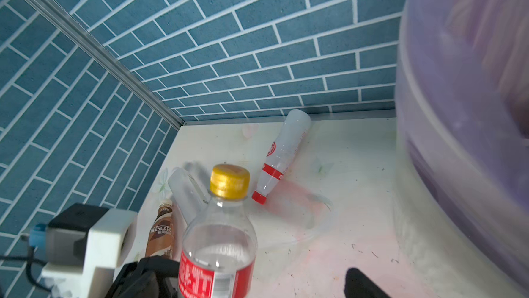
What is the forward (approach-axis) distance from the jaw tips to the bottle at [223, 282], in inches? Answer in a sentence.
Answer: In the gripper's forward direction, the gap from the tips to the bottle at [223, 282] measures 1.3 in.
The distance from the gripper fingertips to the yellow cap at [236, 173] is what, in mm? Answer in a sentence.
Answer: Measured from the fingertips, the yellow cap at [236, 173] is 77 mm away.
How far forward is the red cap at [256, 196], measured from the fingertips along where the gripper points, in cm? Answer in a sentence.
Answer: Depth-wise, along the approach, the red cap at [256, 196] lies in front of the fingers by 29.4 cm.
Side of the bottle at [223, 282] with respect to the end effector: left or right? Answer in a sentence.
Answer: With the gripper as reference, the bottle at [223, 282] sits to the left.
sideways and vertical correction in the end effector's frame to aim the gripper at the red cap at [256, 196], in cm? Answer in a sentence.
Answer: To line the gripper up with the red cap at [256, 196] in its own frame, it should move 1.9 cm to the right and 16.3 cm down.
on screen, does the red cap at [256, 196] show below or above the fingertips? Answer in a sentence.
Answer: In the picture, the red cap at [256, 196] is above the fingertips.
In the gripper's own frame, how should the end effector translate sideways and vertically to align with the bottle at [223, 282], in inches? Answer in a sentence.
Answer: Aligning the claw with the bottle at [223, 282] in the tool frame takes 0.7 in to the left and 2.0 in down.
